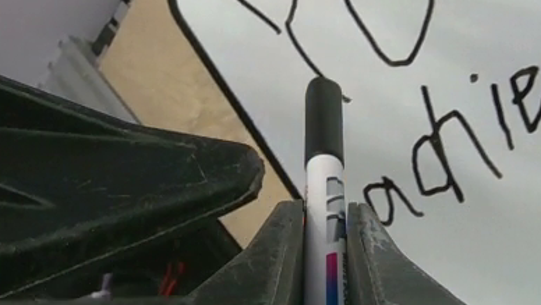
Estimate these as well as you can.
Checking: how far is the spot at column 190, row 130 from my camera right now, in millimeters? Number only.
566

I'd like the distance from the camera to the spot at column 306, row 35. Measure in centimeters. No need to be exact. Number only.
29

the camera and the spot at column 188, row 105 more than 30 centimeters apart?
yes

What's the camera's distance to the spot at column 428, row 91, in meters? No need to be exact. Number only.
0.27

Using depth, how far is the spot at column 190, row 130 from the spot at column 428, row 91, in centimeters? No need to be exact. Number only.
33

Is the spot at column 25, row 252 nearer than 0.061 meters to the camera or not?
no

